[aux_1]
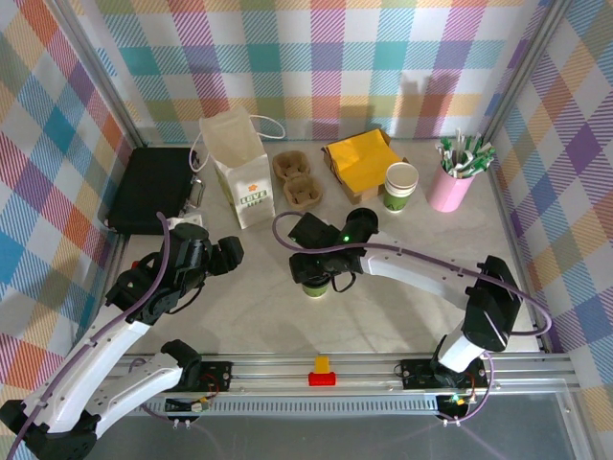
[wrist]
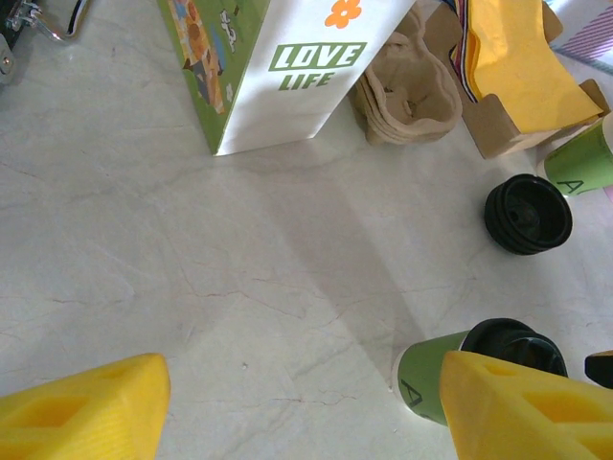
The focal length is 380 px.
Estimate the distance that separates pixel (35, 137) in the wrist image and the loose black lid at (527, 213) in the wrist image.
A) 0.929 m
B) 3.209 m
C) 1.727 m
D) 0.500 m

D) 0.500 m

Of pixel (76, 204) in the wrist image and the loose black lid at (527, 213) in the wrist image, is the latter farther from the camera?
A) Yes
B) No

A) Yes

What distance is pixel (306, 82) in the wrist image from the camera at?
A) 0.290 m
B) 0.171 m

A) 0.290 m

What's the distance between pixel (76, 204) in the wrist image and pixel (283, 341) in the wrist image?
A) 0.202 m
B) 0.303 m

A) 0.202 m

